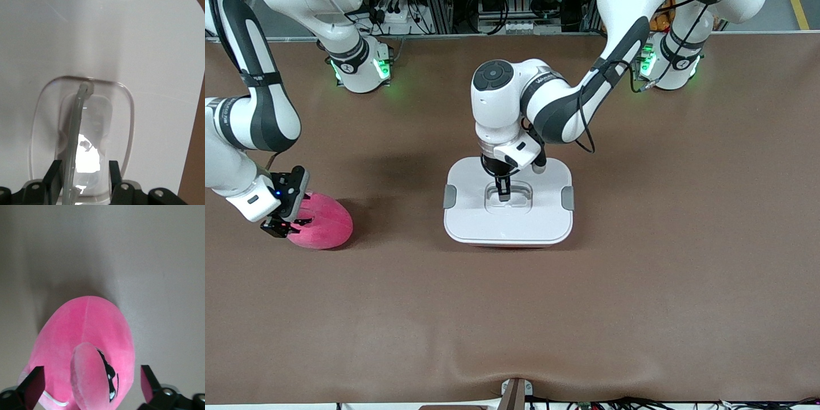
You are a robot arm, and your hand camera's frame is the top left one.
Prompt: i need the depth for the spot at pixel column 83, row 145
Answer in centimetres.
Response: 18.9 centimetres

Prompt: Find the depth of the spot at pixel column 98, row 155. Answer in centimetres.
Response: 19.6 centimetres

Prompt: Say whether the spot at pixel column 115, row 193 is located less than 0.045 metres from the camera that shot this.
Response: Nope

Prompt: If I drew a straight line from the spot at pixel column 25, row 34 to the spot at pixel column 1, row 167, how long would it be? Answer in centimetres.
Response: 12.0 centimetres

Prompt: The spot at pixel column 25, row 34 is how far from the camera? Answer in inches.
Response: 6.2 inches

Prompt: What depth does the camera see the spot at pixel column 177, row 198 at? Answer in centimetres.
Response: 10.5 centimetres

